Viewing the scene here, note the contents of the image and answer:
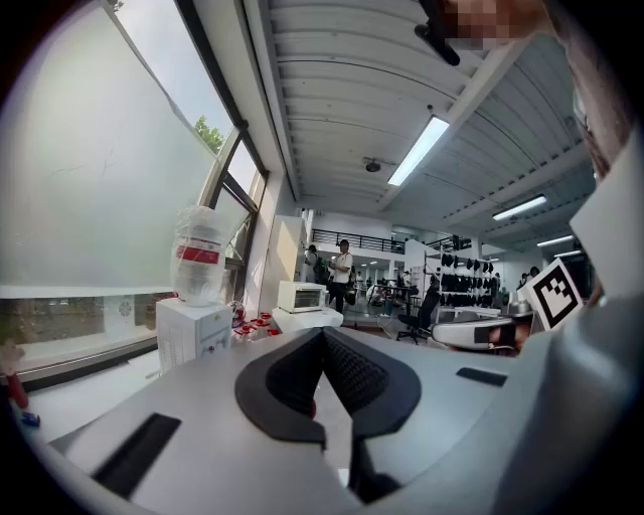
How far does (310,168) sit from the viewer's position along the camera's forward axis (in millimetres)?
2440

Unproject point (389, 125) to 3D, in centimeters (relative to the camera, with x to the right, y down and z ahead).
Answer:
(81.1, -152.1, 136.3)

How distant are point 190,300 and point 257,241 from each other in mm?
1524

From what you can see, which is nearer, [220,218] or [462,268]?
[220,218]

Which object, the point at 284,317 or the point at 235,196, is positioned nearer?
the point at 284,317

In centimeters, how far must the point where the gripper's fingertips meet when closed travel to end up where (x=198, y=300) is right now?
74.4

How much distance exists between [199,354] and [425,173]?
10.573ft

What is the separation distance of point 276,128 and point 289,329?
85.91 inches

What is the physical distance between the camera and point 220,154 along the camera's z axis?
3.743 feet

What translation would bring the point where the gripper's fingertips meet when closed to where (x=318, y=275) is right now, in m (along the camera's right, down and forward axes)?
(-0.056, 0.487, 4.051)

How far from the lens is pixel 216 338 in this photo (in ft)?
2.016

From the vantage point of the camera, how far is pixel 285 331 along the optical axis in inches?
49.42

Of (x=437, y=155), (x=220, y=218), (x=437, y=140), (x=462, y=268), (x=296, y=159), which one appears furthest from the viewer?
(x=462, y=268)

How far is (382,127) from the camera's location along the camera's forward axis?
141.8cm

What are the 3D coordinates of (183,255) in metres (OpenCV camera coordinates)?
(-0.587, 0.002, 0.528)

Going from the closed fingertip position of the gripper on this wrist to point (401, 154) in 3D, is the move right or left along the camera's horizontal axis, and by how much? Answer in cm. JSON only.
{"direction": "right", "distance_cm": 114.5}

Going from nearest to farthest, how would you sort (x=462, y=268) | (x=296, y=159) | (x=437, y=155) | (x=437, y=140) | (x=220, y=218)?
(x=220, y=218) < (x=437, y=140) < (x=437, y=155) < (x=296, y=159) < (x=462, y=268)

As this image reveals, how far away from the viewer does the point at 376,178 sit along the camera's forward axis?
2.434 metres

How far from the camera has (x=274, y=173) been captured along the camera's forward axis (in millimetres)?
2156

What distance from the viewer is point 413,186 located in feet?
7.991

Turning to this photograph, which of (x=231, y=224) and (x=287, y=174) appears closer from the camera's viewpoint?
(x=231, y=224)

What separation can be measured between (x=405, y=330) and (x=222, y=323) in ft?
11.202

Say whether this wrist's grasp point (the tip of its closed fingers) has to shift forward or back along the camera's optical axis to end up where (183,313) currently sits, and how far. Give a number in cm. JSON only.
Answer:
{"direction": "forward", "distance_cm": 37.4}

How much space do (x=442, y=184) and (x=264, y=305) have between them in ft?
11.474

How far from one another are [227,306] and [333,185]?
2805 millimetres

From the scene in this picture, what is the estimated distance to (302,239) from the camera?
2218mm

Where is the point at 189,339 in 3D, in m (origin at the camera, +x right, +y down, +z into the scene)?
(-0.532, 0.344, 0.462)
